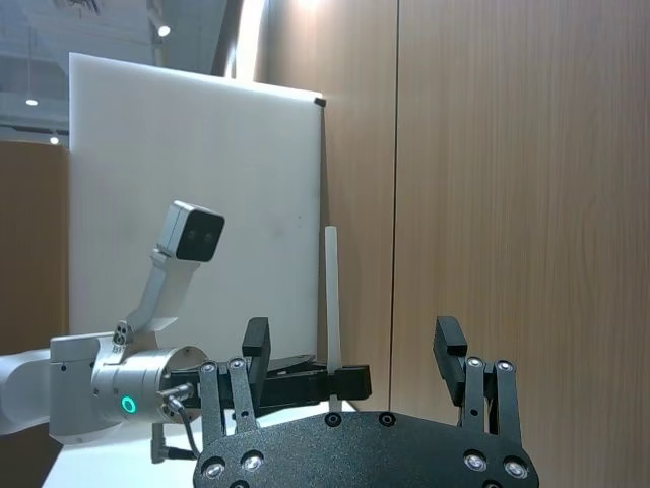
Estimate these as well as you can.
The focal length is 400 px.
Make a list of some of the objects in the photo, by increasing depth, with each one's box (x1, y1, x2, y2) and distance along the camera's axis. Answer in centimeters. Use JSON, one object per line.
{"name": "brown panel", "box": [391, 0, 650, 488], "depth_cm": 40.8}
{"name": "brown panel", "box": [0, 142, 68, 487], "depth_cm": 72.9}
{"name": "white board", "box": [69, 54, 322, 360], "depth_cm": 81.1}
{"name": "brown panel", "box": [266, 0, 397, 408], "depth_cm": 81.9}

